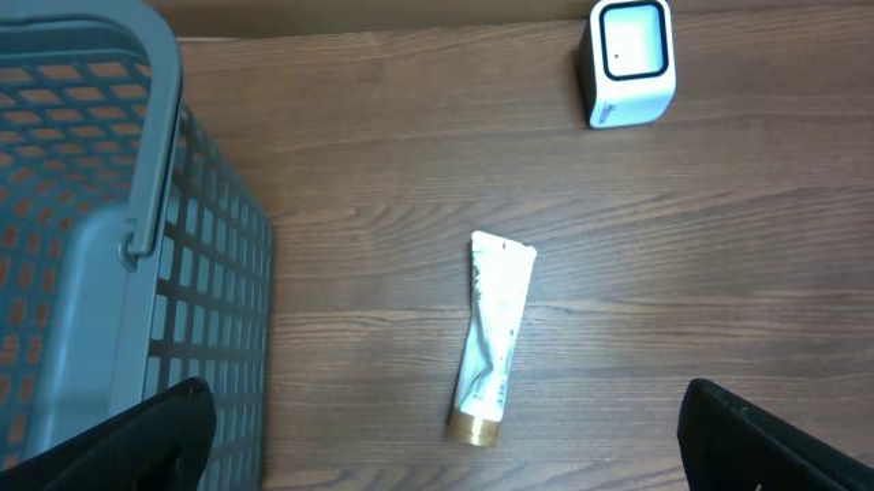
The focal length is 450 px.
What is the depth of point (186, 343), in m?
0.291
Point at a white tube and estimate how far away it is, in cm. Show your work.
Location: (501, 257)
Edge pixels: (463, 440), (505, 239)
Size in pixels = sqrt((505 - 463)^2 + (440 - 239)^2) = 205 px
True size ≈ 20.7 cm
Depth = focal length * true size / size in pixels = 450 * 20.7 / 205 = 45.4 cm
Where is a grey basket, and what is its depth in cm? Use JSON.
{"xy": [138, 237], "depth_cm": 22.7}
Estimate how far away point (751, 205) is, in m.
0.507
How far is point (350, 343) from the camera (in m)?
0.486
